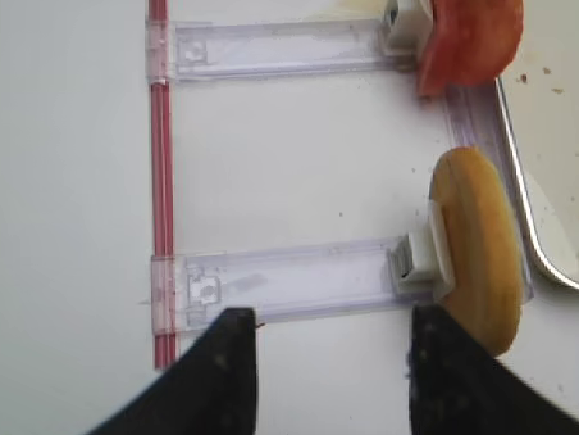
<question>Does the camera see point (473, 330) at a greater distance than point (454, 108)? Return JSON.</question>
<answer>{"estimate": false}</answer>
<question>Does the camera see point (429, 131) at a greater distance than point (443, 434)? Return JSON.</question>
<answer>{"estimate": true}</answer>
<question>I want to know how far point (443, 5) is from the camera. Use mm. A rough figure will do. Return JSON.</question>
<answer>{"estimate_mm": 313}</answer>
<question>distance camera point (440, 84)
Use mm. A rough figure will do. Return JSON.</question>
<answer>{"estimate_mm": 327}</answer>
